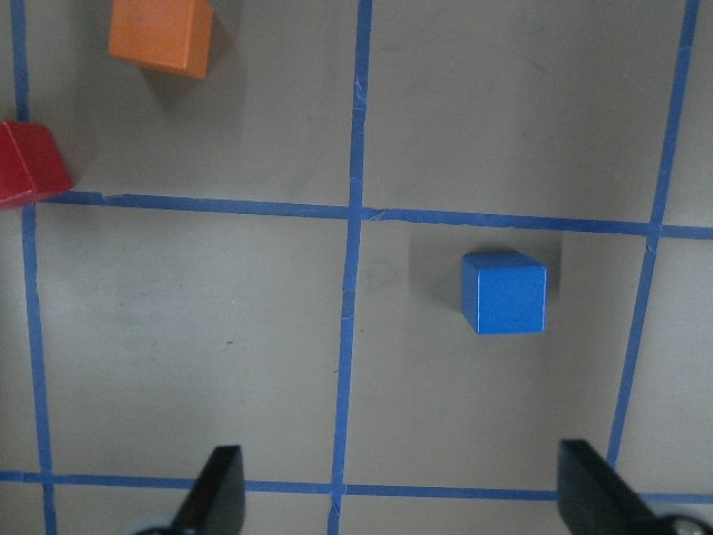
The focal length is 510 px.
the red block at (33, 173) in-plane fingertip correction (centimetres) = left: 22.8, then up: 10.4
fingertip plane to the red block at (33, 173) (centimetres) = 19.0
